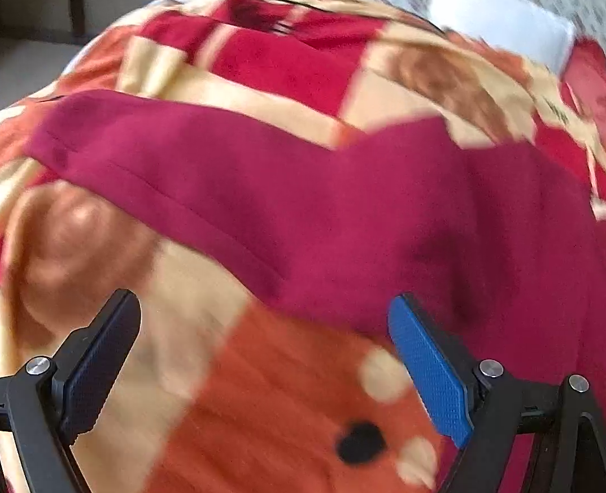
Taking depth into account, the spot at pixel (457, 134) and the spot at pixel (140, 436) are 30 cm apart.
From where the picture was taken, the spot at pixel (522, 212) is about 23 cm away.
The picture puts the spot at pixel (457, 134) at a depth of 26 cm.
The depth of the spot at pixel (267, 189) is 21 cm.
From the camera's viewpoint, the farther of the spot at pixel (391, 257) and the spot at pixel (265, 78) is the spot at pixel (265, 78).
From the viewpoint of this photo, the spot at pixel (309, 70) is 26 cm away.
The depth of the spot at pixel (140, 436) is 14 cm.
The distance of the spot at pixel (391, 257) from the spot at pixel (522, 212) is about 14 cm.
